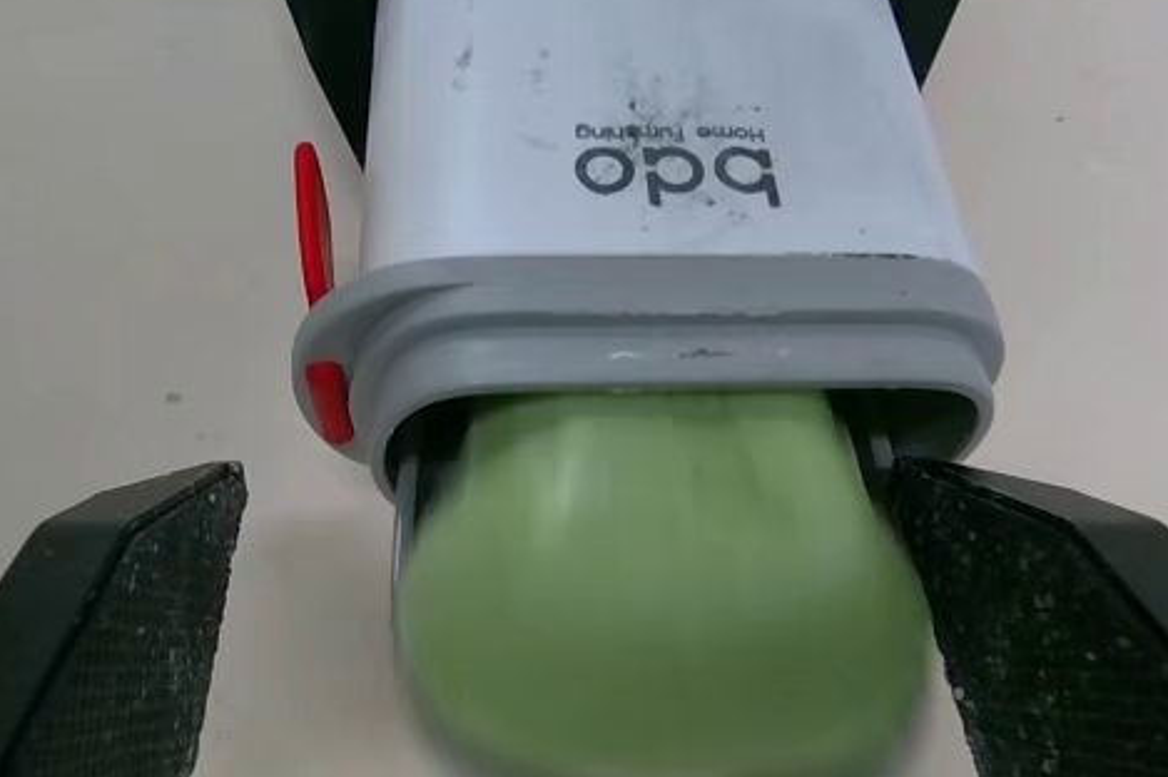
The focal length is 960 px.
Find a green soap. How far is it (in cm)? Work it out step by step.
Pixel: (663, 608)
Edges: (397, 612), (925, 612)
Apparent size = 925 − 397 = 528 px
Actual size ≈ 5.0 cm
Distance = focal length × actual size ÷ apparent size = 960 × 5.0 ÷ 528 = 9.1 cm
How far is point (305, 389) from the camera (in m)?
0.100
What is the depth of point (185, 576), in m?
0.085
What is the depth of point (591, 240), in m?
0.092
